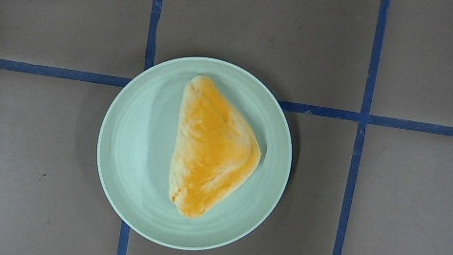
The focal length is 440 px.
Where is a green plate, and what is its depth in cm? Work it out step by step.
Position in the image: (137, 135)
Edges: (97, 153), (290, 153)
Span in pixels = 290 − 97 = 193 px
Actual span ≈ 20.1 cm
Depth = focal length × actual span ÷ span in pixels = 440 × 20.1 ÷ 193 = 45.8 cm
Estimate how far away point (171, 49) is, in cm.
46.5
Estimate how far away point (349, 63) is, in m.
0.47
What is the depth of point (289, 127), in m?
0.48
